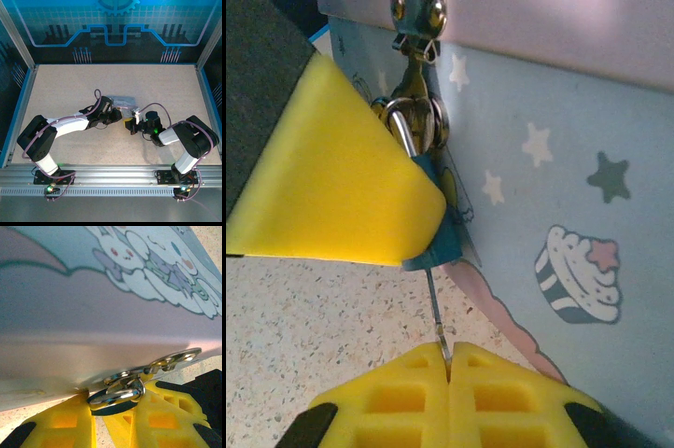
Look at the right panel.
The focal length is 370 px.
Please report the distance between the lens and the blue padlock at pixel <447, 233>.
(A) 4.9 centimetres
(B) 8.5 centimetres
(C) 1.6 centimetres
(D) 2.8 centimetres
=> (B)
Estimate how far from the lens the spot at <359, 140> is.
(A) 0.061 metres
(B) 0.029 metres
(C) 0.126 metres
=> (A)
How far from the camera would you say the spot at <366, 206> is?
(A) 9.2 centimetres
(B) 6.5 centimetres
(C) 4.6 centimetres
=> (B)
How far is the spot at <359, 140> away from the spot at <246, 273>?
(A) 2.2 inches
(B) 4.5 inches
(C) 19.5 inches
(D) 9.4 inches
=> (D)
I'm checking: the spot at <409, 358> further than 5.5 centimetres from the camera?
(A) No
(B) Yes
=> (B)
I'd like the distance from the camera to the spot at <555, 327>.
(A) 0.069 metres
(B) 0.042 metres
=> (A)
